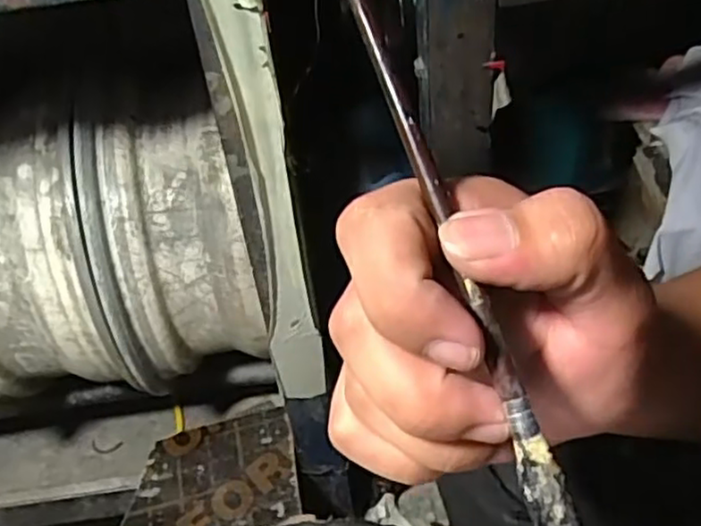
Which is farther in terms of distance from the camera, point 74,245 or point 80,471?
point 80,471

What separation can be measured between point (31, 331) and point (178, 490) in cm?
21.8

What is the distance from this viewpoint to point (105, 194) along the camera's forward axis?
631 millimetres

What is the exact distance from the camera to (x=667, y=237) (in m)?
0.718

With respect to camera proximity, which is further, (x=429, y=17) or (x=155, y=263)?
(x=155, y=263)

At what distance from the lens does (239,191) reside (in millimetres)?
507

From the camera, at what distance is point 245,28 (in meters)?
0.425

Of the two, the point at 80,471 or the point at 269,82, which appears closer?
the point at 269,82

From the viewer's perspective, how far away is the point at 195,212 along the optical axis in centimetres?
65.1

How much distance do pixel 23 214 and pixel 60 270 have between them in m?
0.060

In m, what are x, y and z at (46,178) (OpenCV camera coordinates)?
(-0.281, -0.079, 0.638)

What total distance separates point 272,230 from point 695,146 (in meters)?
0.471

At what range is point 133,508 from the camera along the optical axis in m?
0.710

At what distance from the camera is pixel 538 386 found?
0.201m

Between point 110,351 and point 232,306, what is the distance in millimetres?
125

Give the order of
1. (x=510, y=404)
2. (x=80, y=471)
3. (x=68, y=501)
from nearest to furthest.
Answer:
1. (x=510, y=404)
2. (x=68, y=501)
3. (x=80, y=471)

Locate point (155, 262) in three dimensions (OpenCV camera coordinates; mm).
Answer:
(-184, -1, 655)

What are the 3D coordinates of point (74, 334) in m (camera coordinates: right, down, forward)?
(-0.267, 0.069, 0.675)

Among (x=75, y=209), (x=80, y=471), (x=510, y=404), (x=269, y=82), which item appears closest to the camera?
(x=510, y=404)

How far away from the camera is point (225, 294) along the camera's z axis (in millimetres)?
670

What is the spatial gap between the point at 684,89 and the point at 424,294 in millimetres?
747

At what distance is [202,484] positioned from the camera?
2.375ft
